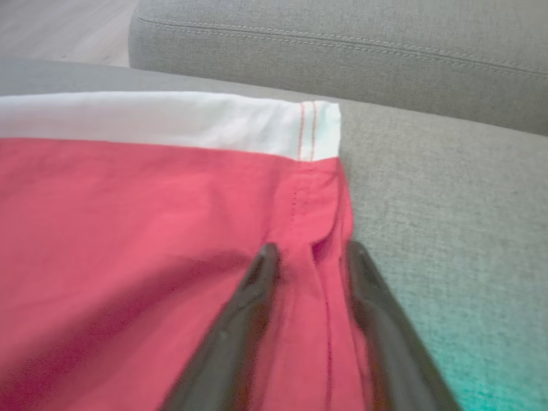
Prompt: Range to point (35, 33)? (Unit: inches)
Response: 46.3 in.

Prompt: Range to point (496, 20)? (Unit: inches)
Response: 9.9 in.

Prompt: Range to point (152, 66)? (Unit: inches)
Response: 14.2 in.

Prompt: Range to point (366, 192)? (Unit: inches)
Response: 4.6 in.

